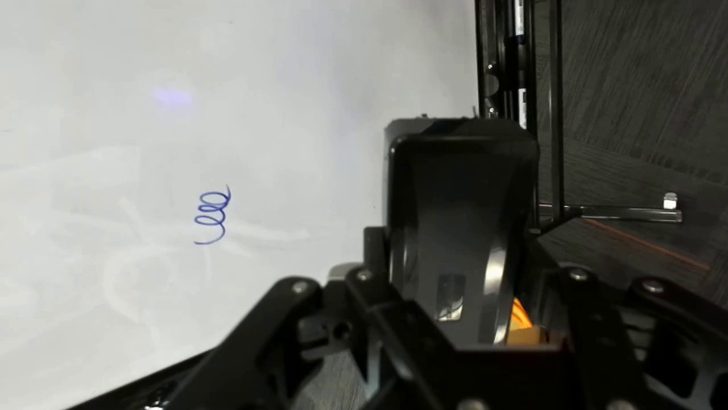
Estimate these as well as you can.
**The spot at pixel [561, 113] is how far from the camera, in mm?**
Around 1075 millimetres.

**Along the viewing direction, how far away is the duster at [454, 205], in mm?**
Around 140 millimetres.

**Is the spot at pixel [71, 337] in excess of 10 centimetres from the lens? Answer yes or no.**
yes

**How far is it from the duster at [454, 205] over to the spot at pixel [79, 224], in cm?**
Straight line: 29.6 centimetres.

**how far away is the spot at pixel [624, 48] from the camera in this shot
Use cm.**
Around 117.4 centimetres.

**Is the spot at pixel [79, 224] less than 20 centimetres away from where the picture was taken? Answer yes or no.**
no

